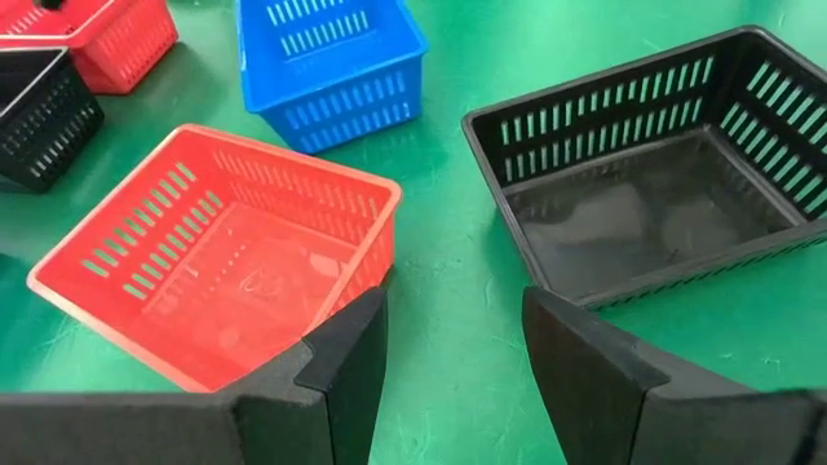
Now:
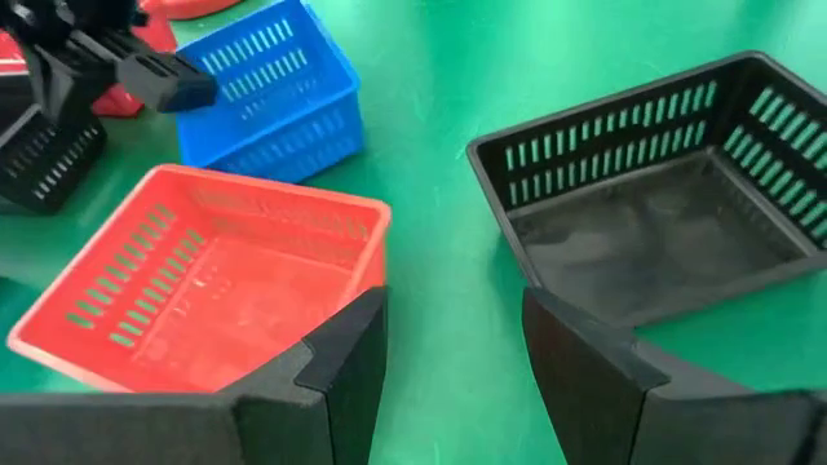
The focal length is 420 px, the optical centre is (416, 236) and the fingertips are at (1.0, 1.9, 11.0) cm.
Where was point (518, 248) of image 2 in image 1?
[517, 230]
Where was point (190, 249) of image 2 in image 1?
[207, 211]
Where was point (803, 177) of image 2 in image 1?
[797, 153]
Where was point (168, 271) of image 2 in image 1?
[184, 230]
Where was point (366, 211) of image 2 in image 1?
[377, 189]
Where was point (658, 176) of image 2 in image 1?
[653, 154]
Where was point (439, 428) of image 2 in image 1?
[436, 401]
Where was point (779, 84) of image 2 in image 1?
[776, 59]
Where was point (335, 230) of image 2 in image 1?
[346, 206]
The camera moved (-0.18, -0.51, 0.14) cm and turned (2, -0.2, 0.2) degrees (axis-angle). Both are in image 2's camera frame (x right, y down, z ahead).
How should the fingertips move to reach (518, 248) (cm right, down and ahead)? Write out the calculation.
In image 1: (517, 230)
Lens distortion: small
With the camera's turn undone = (517, 230) rotated by (-2, 0.2, -0.2) degrees = (519, 244)
Shift in y = 244 - 248 = -4 px, too small to triangulate
Estimated depth ≈ 17.3 cm
Right of the camera = (x - centre x) · depth / focal length = (518 - 416) · 17.3 / 420 = 4.2 cm
Down from the camera = (y - centre y) · depth / focal length = (248 - 236) · 17.3 / 420 = 0.5 cm
From the fingertips = (right, down, depth) - fingertips = (4.2, 0.5, 17.3) - (1.0, 1.9, 11.0) = (3.2, -1.4, 6.3) cm
If I closed now, would that point be between the fingertips? no
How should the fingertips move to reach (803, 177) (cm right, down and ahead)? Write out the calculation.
In image 1: (797, 153)
Lens distortion: small
With the camera's turn undone = (797, 153) rotated by (-2, 0.2, -0.2) degrees = (797, 167)
Shift in y = 167 - 177 = -10 px
Pixels from centre = 167 - 236 = -69 px
Depth = (focal length · move down - pixels from centre · move ahead) / shift = (420 · (-0.51) - (-69) · 0.14) / (-10) = (-214.2 - (-9.66)) / (-10) = -204.54 / (-10) = 20.5 cm
Right of the camera ≈ 19.1 cm
Down from the camera ≈ -2.9 cm
From the fingertips = (right, down, depth) - fingertips = (19.1, -2.9, 20.5) - (1.0, 1.9, 11.0) = (18.1, -4.8, 9.5) cm
If I closed now, would that point be between the fingertips? no
